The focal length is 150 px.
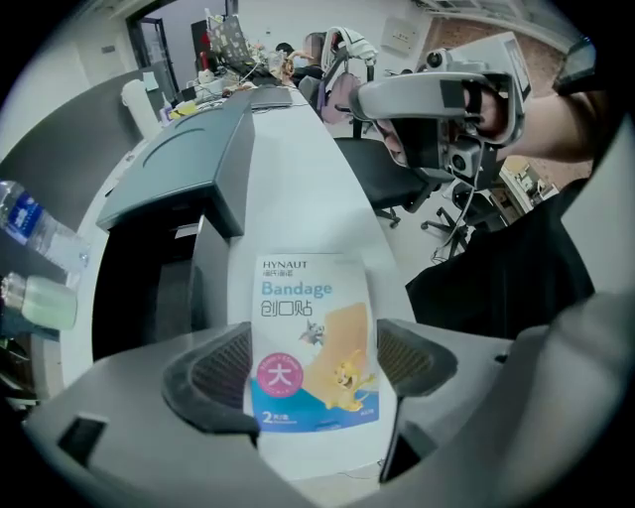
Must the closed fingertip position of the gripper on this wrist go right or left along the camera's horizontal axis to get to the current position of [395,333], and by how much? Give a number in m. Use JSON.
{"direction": "right", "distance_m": 0.029}

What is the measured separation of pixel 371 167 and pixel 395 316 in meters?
0.70

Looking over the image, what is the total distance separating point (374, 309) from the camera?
0.398ft

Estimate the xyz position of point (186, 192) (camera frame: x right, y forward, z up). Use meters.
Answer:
(-0.091, 0.079, 0.040)

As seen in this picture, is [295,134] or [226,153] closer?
[226,153]

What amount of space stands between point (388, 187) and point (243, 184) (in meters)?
0.60

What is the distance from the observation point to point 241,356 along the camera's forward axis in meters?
0.07

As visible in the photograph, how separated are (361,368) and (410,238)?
135.0 cm

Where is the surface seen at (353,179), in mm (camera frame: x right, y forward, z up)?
(49, 197, 103)

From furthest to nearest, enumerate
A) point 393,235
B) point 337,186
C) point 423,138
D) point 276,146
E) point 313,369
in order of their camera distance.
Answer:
1. point 393,235
2. point 276,146
3. point 337,186
4. point 423,138
5. point 313,369

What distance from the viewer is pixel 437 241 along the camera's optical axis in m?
1.21

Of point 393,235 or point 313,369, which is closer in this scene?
point 313,369

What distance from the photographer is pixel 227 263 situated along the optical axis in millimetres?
124

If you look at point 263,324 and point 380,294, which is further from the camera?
point 380,294

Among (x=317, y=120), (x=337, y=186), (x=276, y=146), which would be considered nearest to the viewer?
(x=337, y=186)

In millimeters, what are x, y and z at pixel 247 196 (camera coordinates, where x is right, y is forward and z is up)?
(-85, 164, 66)

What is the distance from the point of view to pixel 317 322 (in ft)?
0.32

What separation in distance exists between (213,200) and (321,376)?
5.61 inches

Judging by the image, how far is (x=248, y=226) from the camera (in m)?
0.15

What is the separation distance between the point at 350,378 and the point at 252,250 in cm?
13.2

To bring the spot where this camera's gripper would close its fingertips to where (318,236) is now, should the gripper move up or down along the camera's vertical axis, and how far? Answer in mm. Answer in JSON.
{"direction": "up", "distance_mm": 68}

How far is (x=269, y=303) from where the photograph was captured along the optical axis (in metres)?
0.10

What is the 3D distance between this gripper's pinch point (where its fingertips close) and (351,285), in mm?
33

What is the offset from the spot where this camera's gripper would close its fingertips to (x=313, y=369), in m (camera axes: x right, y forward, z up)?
(-0.012, -0.028, -0.023)

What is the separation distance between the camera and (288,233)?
14.7 cm

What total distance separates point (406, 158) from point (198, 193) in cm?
18.6

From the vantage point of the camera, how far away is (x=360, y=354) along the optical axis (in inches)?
3.50
